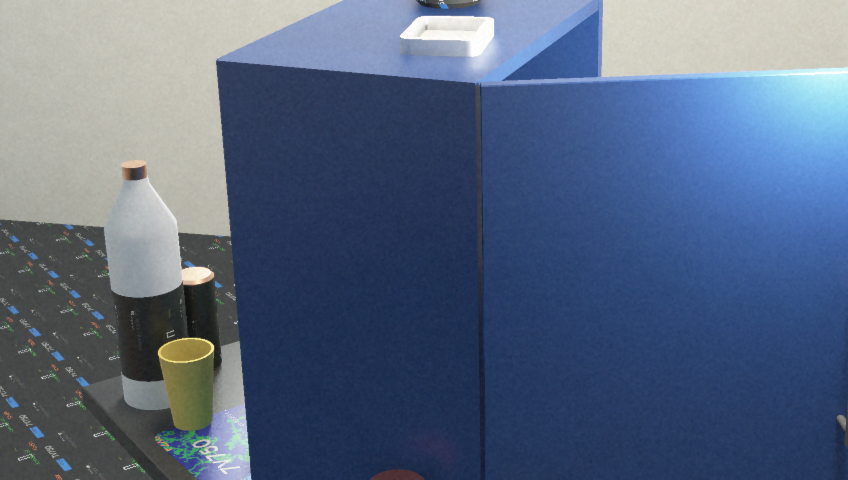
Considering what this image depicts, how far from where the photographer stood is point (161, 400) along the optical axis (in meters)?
1.752

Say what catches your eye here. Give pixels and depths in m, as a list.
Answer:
- tray [447, 36]: 1.306 m
- bottle [144, 285]: 1.692 m

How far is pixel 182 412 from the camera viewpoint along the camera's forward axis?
1691 mm

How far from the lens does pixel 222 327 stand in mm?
3877

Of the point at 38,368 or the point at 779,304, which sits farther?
the point at 38,368

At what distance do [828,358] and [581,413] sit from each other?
0.228 m

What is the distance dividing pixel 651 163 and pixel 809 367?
25.2 centimetres

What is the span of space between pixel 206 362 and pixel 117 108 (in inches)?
115.10

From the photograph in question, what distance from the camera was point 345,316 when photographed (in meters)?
1.299

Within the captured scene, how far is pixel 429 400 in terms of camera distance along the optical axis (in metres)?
1.295

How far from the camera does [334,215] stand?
1265 mm

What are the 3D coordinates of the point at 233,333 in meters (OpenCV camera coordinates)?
(-0.523, 0.257, 3.839)

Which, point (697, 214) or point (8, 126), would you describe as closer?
point (697, 214)

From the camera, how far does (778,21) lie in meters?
3.828

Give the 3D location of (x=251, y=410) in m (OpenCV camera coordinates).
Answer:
(-0.171, 0.169, 1.385)

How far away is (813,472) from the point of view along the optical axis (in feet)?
4.292

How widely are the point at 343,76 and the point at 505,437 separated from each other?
1.182ft
